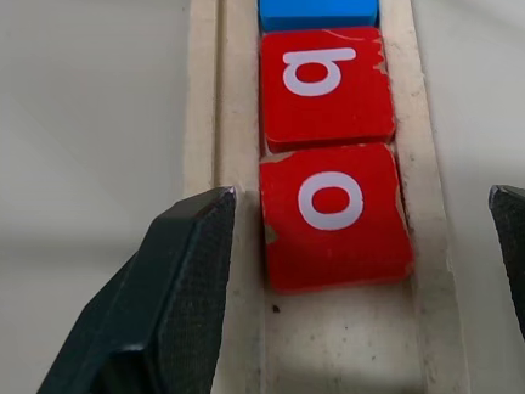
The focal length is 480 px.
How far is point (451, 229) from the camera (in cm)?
11.4
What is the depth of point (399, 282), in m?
0.106
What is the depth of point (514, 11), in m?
0.140
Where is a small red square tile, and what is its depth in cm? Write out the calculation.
Position in the image: (336, 230)
Endpoints: (265, 225), (402, 210)
Apparent size = sqrt((402 - 265)^2 + (225 - 210)^2) = 138 px
Physical size: about 3.0 cm
Depth = focal length * physical size / apparent size = 480 * 3.0 / 138 = 10.4 cm
